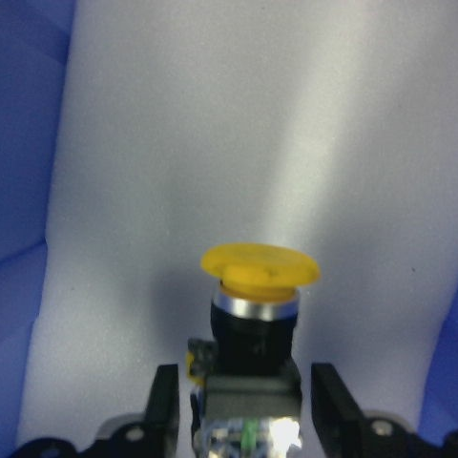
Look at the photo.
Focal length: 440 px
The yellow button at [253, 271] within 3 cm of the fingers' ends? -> no
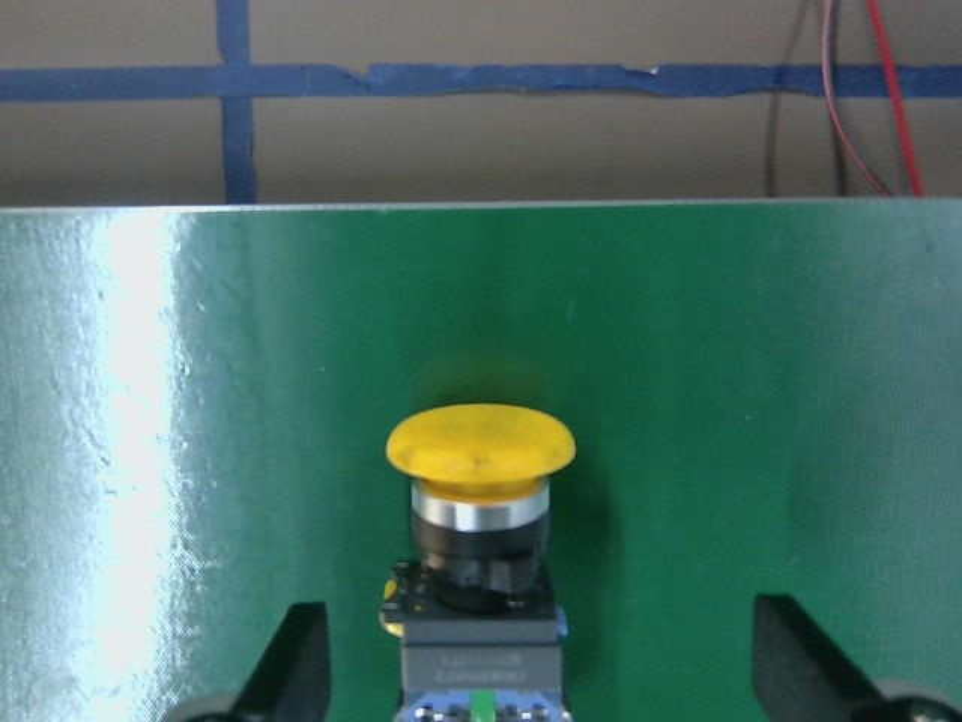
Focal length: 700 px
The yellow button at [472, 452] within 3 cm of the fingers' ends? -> no
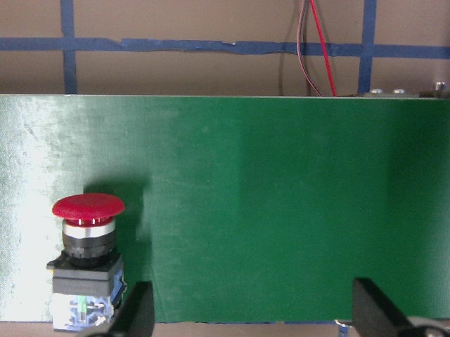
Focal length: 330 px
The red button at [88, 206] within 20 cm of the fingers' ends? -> yes
